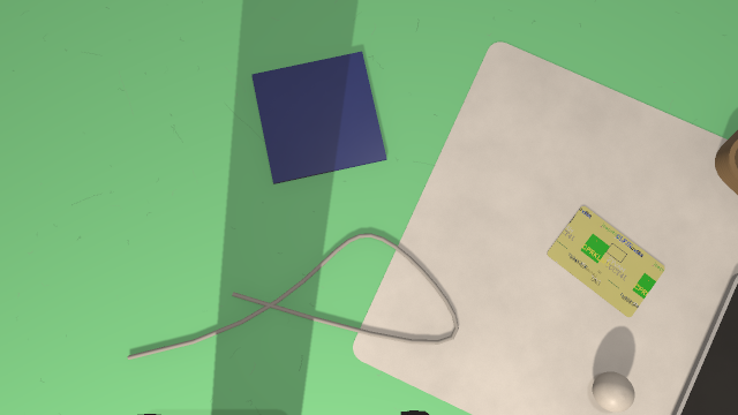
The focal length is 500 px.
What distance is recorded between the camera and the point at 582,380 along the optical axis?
1.338 ft

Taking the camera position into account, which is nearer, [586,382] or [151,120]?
[586,382]

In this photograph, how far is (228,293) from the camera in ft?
1.368

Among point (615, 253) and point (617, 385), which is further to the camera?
point (615, 253)

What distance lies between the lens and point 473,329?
41.3 cm

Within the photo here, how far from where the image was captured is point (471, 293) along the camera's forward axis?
1.368 ft

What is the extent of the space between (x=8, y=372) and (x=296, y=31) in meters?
0.375

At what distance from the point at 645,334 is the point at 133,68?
0.495 m

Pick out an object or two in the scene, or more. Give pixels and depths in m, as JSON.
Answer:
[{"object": "tile", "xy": [318, 118], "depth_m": 0.432}, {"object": "ball", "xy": [614, 392], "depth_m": 0.379}, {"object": "card", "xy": [605, 261], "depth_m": 0.420}]

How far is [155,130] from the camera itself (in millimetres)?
435

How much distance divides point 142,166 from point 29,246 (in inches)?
4.50

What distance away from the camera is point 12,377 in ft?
1.339

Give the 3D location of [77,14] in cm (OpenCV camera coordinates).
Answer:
(-26.2, -17.4, 44.9)

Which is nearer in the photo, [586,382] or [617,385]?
[617,385]

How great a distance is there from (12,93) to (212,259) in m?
0.233

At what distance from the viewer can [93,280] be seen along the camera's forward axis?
41.8 cm

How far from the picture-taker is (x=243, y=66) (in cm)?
44.3

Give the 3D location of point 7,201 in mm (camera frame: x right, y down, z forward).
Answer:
(-310, -5, 427)
